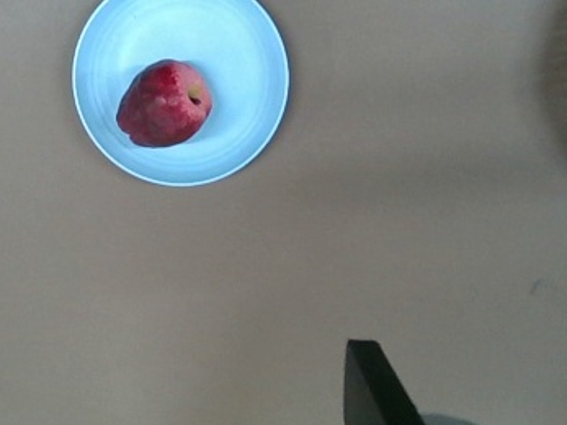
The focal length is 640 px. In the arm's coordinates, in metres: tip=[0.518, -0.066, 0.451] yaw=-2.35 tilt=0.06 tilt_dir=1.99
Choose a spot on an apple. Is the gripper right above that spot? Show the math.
Apple: pixel (165, 105)
Where the gripper would land: (197, 136)
Error right in the image: about -0.025 m
Error up in the image: about 0.036 m
Image right, in the arm's axes = (cos(yaw), sin(yaw)) = (cos(-2.35), sin(-2.35)) = (-0.703, -0.711)
Image up, in the arm's axes = (-sin(yaw), cos(yaw)) = (0.711, -0.703)
Move = error right * image right + error up * image up = -0.025 * (-0.703, -0.711) + 0.036 * (0.711, -0.703) = (0.043, -0.008) m
Goal = tip + move = (0.518, -0.066) + (0.043, -0.008) = (0.561, -0.074) m
Distance to move = sqrt(0.043^2 + (-0.008)^2) = 0.044 m
Lined up (within 0.02 m)? 0.044 >= 0.02, so no
